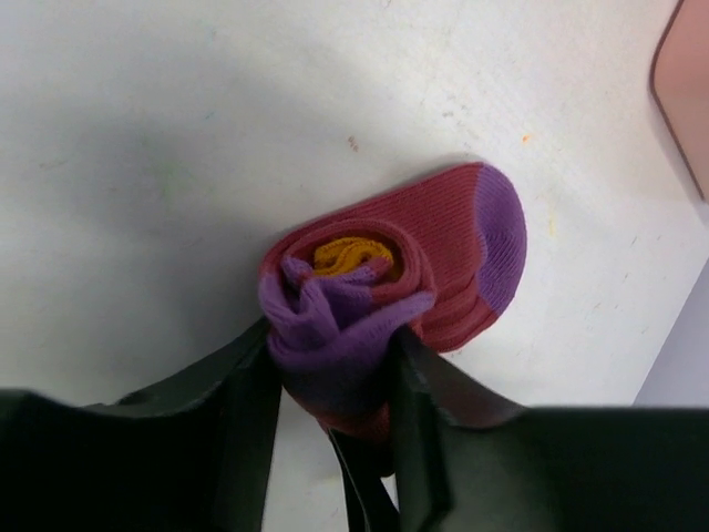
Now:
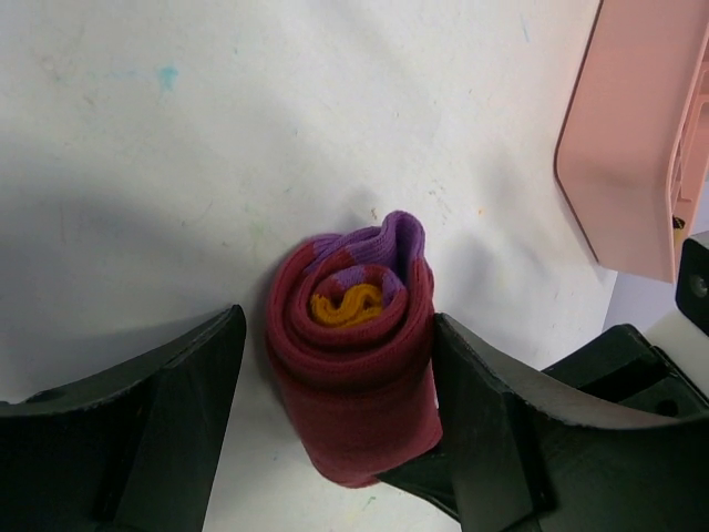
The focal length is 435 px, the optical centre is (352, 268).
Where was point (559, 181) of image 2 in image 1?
[656, 94]
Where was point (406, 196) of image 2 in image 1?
[405, 119]
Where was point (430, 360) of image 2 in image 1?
moved
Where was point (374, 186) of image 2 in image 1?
[353, 107]
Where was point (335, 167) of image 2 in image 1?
[284, 82]
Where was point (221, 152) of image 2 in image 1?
[88, 64]
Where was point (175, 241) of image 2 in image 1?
[36, 187]
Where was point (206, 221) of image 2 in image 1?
[81, 160]
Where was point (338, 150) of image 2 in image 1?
[288, 57]
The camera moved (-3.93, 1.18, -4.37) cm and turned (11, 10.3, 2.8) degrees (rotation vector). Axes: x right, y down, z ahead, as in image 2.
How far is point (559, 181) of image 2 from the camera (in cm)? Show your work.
In image 1: (656, 94)
Lens distortion: small
Without the rotation = (656, 94) rotated by (-11, -10.3, -2.8) degrees = (534, 186)
Parallax in x = 534 - 559 = -25 px
Pixels from centre = 534 - 352 = 182 px
Depth = (focal length · move right - pixels from centre · move ahead) / parallax = (435 · (-3.93) - 182 · (-4.37)) / (-25) = (-1709.55 - (-795.34)) / (-25) = -914.21 / (-25) = 36.6 cm
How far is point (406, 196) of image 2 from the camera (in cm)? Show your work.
In image 1: (405, 119)
Lens distortion: small
Without the rotation = (405, 119) rotated by (-11, -10.3, -2.8) degrees = (321, 208)
Parallax in x = 321 - 406 = -85 px
Pixels from centre = 321 - 352 = -31 px
Depth = (focal length · move right - pixels from centre · move ahead) / parallax = (435 · (-3.93) - (-31) · (-4.37)) / (-85) = (-1709.55 - 135.47) / (-85) = -1845.02 / (-85) = 21.7 cm
